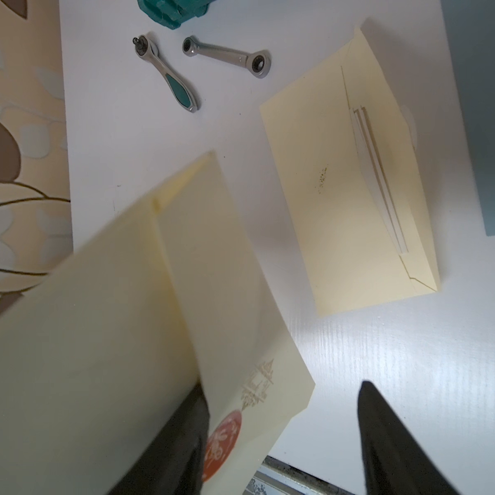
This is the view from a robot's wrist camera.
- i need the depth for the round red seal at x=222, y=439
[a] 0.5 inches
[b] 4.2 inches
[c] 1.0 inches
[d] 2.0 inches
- b
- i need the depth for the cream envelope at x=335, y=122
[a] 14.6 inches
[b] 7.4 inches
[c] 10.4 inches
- c
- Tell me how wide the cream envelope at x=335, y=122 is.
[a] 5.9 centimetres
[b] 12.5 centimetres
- b
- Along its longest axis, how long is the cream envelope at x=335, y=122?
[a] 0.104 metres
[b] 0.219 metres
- b
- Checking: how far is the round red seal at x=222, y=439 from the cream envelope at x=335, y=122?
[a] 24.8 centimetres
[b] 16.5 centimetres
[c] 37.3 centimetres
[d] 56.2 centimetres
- a
